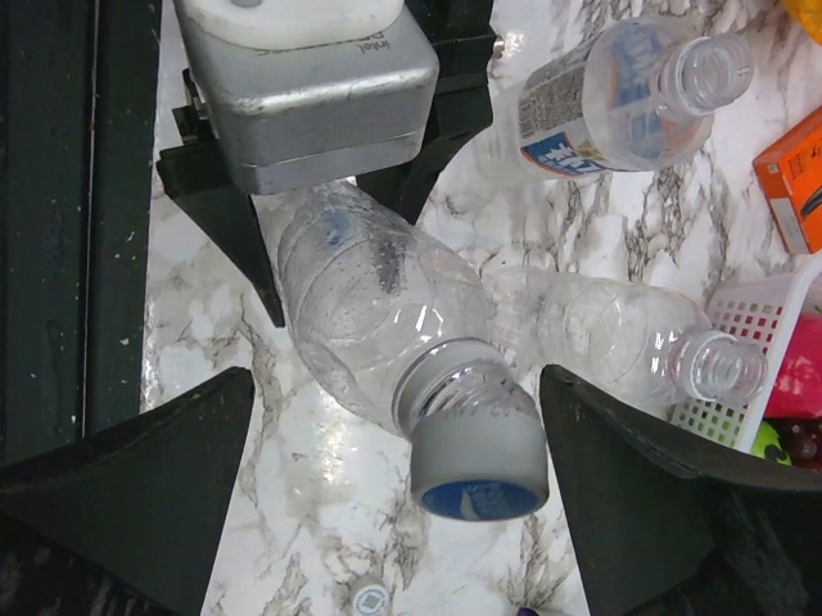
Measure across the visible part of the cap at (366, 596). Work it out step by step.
Real size ≈ 3.1 cm
Endpoints: (349, 596), (388, 596)
Size in pixels = 388 - 349 = 39 px
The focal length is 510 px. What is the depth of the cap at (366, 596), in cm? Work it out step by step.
Distance = focal length · real size / size in pixels = 510 · 3.1 / 39 = 40.5 cm
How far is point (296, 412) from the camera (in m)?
0.37
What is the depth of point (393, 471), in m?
0.40
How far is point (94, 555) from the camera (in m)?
0.08
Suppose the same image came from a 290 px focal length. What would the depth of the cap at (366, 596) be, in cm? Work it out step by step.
Distance = focal length · real size / size in pixels = 290 · 3.1 / 39 = 23.1 cm
